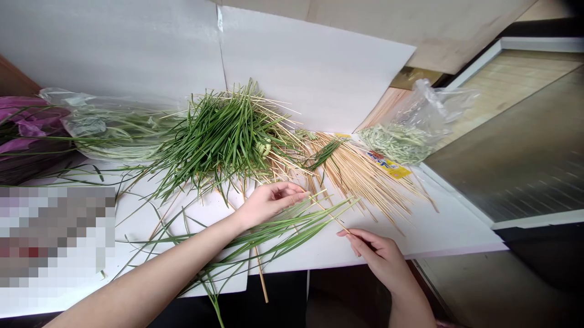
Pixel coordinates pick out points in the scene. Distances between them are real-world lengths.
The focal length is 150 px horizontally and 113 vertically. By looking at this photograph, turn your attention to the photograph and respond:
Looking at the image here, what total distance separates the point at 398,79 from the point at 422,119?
7.60 inches

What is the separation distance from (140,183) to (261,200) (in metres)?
0.296

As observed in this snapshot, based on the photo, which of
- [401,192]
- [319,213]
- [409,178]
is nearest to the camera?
[319,213]

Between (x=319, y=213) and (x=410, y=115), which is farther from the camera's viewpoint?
(x=410, y=115)

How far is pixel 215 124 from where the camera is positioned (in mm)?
350

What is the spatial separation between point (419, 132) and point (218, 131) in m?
0.569

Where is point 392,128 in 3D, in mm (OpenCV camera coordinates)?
(358, -168, 489)

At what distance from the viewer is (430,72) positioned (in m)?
0.515

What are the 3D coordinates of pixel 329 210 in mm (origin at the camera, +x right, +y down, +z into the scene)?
(78, 105, 259)

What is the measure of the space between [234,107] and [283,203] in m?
0.345

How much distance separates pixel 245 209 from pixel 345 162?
14.62 inches

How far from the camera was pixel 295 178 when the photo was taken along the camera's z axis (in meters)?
0.399

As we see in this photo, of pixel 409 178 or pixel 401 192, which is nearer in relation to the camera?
pixel 401 192

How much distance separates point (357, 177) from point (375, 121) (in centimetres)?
37.4

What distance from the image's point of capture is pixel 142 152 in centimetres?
35.8

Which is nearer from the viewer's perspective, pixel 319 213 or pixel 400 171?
pixel 319 213

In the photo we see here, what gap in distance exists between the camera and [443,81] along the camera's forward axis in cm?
46.2

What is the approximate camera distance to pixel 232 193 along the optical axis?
1.075 ft

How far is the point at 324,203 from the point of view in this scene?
356mm

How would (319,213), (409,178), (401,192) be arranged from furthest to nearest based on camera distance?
(409,178) > (401,192) > (319,213)

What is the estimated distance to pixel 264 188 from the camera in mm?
240

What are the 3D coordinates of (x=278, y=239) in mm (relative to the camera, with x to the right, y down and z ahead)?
(-15, 179, 268)

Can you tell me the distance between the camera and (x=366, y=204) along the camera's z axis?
36.2cm
